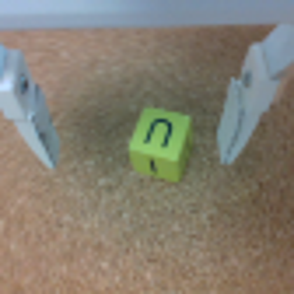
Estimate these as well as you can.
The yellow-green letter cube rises 3.4 cm from the table.
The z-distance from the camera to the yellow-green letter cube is 23.3 cm.
